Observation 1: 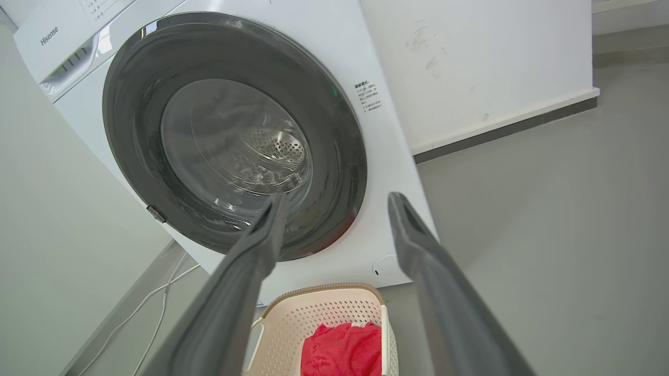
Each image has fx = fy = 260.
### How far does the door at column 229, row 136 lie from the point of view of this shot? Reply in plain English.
52.0 centimeters.

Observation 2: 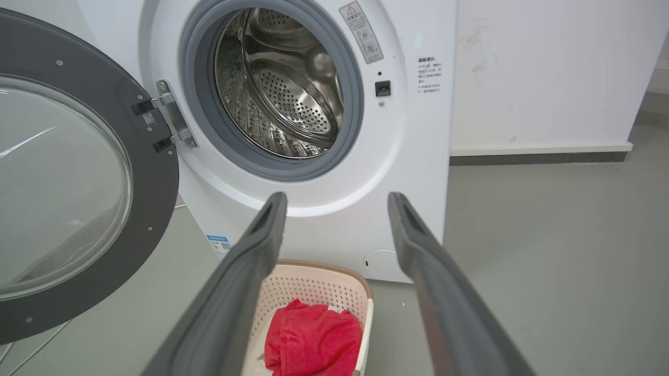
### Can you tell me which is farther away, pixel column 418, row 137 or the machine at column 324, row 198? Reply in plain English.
Farther: the machine at column 324, row 198

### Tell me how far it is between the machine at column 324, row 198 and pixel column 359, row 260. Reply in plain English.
The distance is about 18.3 centimeters.

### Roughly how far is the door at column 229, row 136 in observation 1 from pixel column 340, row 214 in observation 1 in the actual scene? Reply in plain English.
~27.1 centimeters

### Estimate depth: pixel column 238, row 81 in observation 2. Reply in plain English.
Approximately 75.9 centimeters.

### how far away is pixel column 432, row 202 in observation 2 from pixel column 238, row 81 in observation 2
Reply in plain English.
approx 64.1 centimeters

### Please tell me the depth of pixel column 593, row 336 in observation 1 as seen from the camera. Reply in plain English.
It's roughly 42.8 centimeters from the lens.

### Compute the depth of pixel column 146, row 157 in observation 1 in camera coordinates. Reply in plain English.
50.0 centimeters.

